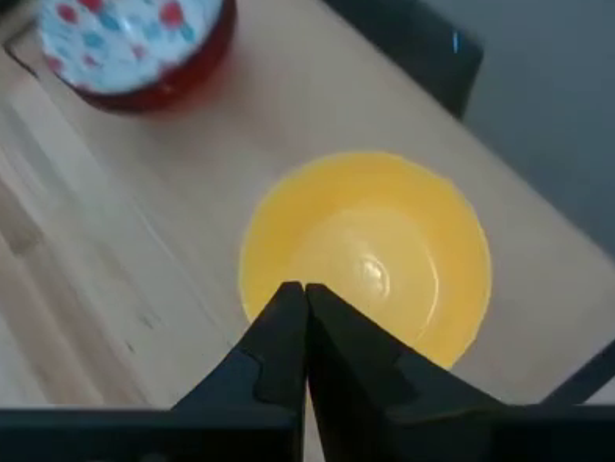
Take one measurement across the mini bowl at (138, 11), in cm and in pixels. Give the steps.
Physical span ≈ 12.2 cm
Edge pixels: (39, 19), (235, 19)
Span in pixels = 235 − 39 = 196 px
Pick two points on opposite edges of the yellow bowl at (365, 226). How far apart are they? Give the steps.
Physical span ≈ 11.7 cm
Edge pixels: (252, 219), (490, 279)
Span in pixels = √((490 − 252)² + (279 − 219)²) = 245 px
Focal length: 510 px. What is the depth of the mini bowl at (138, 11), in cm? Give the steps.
Depth = focal length × physical span / span in pixels = 510 × 12.2 / 196 = 31.7 cm
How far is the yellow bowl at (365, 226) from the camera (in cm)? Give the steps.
Depth = focal length × physical span / span in pixels = 510 × 11.7 / 245 = 24.4 cm
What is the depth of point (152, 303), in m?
0.48
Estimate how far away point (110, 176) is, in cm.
53.0
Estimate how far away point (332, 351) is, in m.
0.08
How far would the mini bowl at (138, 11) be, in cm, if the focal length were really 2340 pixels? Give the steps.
Depth = focal length × physical span / span in pixels = 2340 × 12.2 / 196 = 145.7 cm
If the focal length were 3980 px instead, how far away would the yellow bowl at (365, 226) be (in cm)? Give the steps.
Depth = focal length × physical span / span in pixels = 3980 × 11.7 / 245 = 190.1 cm
